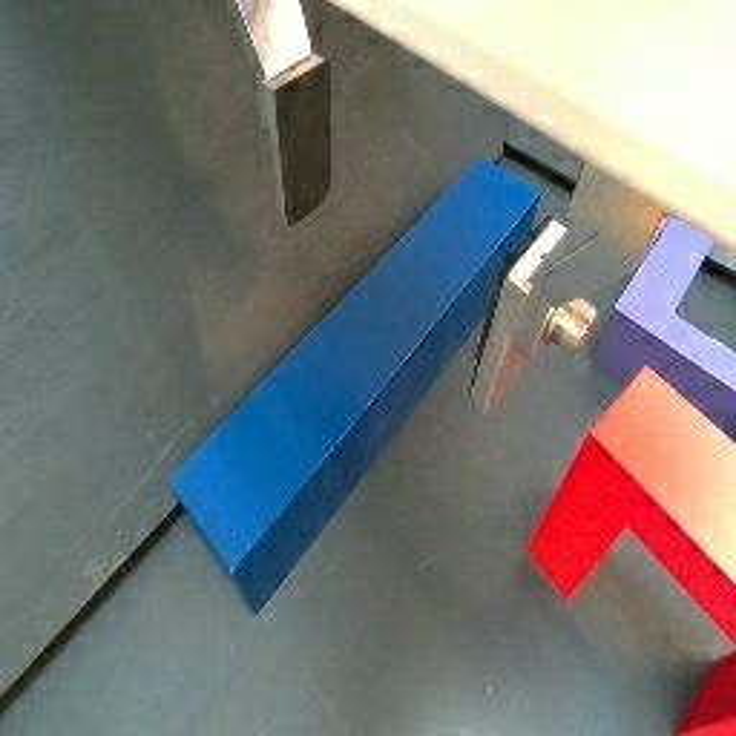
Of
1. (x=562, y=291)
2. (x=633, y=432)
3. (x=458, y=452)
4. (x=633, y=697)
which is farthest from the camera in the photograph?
(x=458, y=452)

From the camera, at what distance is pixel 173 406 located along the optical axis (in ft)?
0.59

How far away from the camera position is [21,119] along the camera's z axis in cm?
15.5

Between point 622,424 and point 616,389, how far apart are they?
10.0cm

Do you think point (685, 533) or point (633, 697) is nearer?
point (685, 533)

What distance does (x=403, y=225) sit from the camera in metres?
0.25

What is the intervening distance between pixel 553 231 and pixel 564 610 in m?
0.11

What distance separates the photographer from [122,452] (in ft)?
0.56

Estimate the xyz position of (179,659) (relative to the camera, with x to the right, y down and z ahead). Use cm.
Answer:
(-6.6, 7.9, 16.3)

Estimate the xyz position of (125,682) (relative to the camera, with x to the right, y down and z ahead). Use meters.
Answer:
(-0.084, 0.084, 0.160)

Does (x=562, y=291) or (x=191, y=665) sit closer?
(x=562, y=291)

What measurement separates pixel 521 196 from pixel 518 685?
0.17 meters

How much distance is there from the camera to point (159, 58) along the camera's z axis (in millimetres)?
179

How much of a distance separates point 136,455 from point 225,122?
11.1cm

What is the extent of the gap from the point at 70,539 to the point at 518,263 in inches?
6.53

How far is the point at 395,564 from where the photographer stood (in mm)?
178

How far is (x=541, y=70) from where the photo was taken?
64 mm

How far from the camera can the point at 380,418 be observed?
0.18 metres

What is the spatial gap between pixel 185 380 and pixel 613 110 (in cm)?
16.5

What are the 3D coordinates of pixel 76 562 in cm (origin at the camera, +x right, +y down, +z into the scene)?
(-10.3, 5.2, 16.2)

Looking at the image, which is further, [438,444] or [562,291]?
[438,444]

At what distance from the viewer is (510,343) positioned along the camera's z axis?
0.12m

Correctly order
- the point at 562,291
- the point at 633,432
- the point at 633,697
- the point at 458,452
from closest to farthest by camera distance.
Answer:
the point at 562,291 < the point at 633,432 < the point at 633,697 < the point at 458,452
